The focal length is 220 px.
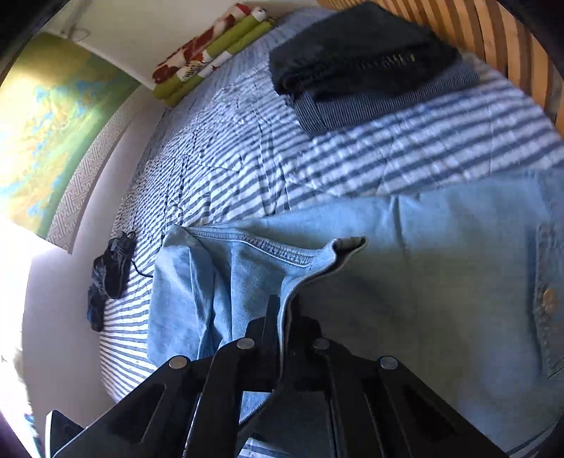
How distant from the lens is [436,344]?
4.55 inches

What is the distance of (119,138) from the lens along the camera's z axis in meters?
1.059

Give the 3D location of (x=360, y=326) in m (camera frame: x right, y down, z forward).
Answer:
(0.063, 0.068, 0.153)

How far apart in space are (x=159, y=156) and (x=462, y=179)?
962 mm

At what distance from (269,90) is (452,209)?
43.4cm

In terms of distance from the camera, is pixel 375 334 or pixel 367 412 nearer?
pixel 367 412

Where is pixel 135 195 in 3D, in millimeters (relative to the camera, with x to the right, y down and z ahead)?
(-638, -196, 783)

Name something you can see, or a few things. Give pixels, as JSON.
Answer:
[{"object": "back pocket button", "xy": [548, 299]}]

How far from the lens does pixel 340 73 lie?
17.4cm

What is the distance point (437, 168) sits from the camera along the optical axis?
16.0 centimetres

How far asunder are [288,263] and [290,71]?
0.209 meters

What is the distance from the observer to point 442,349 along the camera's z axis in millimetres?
112

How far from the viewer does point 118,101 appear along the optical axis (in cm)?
100.4

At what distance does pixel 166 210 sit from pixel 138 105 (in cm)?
148.0

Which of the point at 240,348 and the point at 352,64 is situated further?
the point at 352,64

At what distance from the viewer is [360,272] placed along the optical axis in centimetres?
16.8

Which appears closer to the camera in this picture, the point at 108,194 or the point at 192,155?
the point at 192,155

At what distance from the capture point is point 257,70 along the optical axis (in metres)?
0.508
